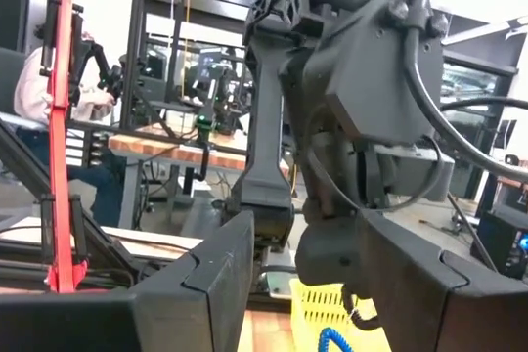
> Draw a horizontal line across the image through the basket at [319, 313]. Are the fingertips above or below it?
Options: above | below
above
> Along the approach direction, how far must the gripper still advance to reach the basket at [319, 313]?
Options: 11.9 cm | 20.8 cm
20.8 cm
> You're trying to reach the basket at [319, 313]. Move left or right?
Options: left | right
right
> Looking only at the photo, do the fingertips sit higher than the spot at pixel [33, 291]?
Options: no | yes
yes
